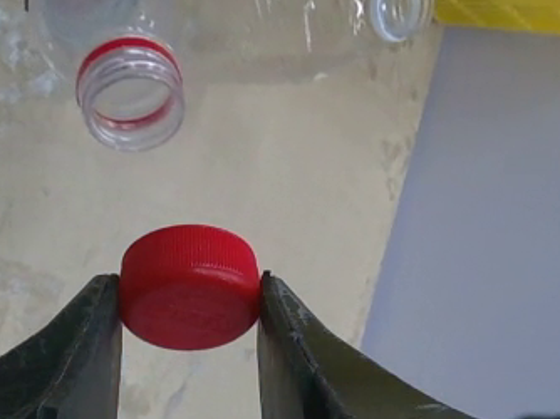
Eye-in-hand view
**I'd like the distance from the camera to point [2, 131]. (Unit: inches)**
18.0 inches

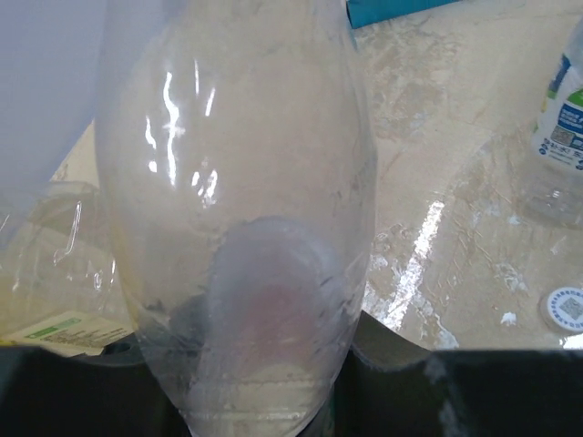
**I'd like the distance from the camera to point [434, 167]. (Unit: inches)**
12.5 inches

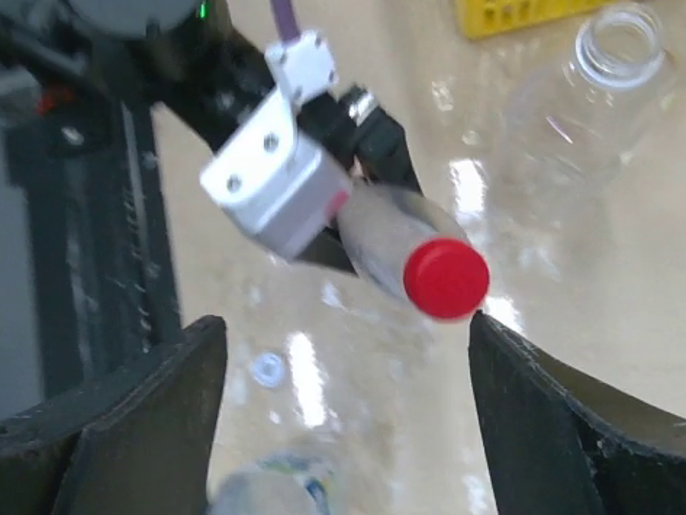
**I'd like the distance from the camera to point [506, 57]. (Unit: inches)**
20.1 inches

